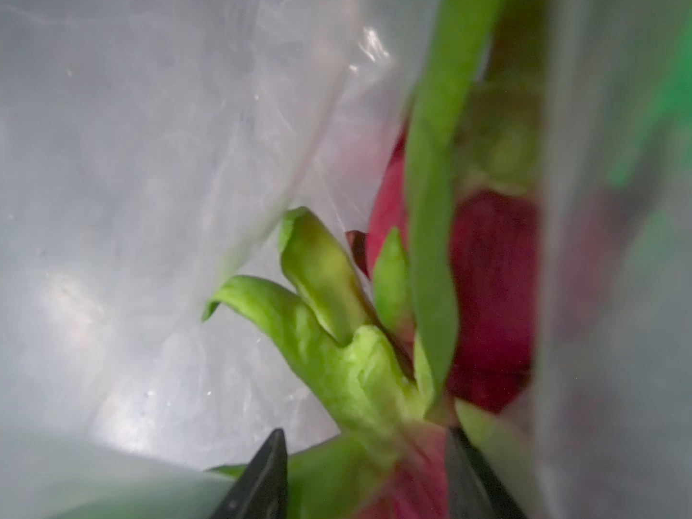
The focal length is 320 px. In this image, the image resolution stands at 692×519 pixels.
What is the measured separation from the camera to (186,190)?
0.589 feet

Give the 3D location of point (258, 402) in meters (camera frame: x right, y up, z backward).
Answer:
(-0.046, -0.071, -0.173)

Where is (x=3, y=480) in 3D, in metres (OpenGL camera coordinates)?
(-0.153, -0.092, -0.150)

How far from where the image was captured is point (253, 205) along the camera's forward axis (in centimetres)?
18.5

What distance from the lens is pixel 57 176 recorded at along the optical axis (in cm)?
17.0

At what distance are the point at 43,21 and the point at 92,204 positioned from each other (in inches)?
3.81

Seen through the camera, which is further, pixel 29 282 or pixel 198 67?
pixel 198 67

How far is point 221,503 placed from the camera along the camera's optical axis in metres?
0.067

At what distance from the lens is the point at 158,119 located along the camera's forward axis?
18.2cm

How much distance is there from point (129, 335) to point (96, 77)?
0.130m

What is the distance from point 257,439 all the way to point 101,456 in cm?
7.1

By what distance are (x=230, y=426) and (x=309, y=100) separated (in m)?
0.177

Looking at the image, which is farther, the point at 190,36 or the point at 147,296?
the point at 190,36

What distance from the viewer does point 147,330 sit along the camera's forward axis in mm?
168

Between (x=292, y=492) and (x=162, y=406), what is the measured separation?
0.104 meters

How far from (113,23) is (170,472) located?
0.735 ft

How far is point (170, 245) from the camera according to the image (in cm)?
17.4

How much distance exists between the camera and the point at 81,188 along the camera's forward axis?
0.171 m

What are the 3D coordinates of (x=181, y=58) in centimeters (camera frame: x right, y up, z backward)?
(-9.3, 10.7, -18.8)

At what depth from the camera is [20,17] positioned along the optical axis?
177mm

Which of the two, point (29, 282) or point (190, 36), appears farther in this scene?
point (190, 36)
